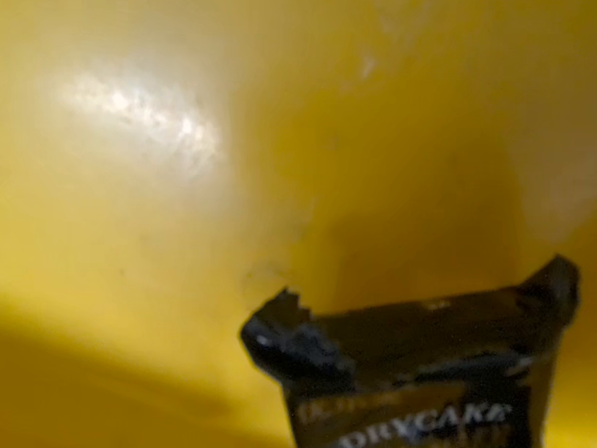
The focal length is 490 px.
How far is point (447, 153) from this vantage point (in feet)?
0.308

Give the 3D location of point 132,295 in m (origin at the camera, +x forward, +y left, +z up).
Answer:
(0.115, 0.035, -0.015)

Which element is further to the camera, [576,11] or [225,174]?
[225,174]

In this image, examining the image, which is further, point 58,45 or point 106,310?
point 106,310

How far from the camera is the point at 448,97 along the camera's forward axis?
0.088 metres

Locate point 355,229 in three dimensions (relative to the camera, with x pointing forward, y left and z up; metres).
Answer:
(0.104, -0.013, -0.001)

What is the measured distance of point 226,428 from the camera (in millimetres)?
132

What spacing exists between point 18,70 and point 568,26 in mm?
91

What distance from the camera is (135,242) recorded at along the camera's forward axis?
0.352ft

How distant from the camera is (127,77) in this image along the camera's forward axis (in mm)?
86

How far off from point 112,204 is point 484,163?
0.241 feet

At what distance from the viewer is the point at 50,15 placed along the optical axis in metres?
0.081

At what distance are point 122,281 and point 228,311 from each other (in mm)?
23

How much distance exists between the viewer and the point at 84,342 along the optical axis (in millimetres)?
122

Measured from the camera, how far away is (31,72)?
8.6 centimetres

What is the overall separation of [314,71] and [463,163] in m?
0.034

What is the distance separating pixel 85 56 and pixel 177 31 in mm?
15

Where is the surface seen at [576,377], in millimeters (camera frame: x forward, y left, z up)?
(120, -73, -38)

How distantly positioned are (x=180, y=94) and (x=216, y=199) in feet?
0.069

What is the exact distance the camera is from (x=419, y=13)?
0.078 m
